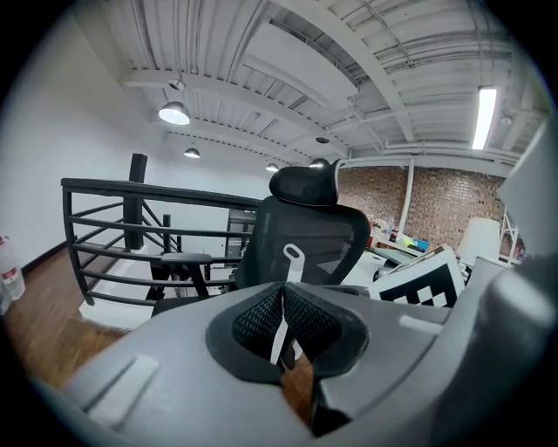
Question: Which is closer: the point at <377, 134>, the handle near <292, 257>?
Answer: The handle near <292, 257>

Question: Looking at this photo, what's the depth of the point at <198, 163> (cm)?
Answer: 434.9 cm

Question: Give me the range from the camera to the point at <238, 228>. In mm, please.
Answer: 6601 mm

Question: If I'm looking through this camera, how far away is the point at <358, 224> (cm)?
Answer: 28.0 cm

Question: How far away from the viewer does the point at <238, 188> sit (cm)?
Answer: 538.2 cm

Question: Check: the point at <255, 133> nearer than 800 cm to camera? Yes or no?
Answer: Yes

